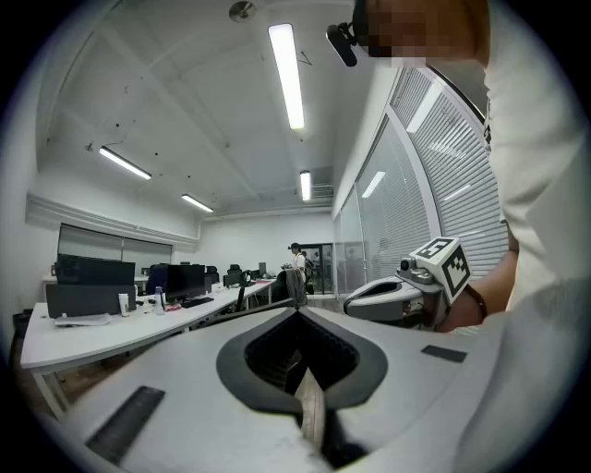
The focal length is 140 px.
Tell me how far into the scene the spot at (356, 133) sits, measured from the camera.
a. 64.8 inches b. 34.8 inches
a.
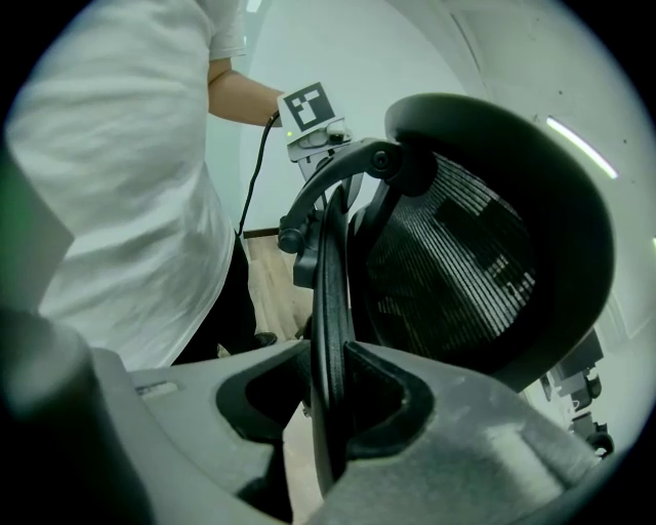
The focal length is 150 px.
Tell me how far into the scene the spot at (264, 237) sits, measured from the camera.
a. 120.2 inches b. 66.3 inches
b.
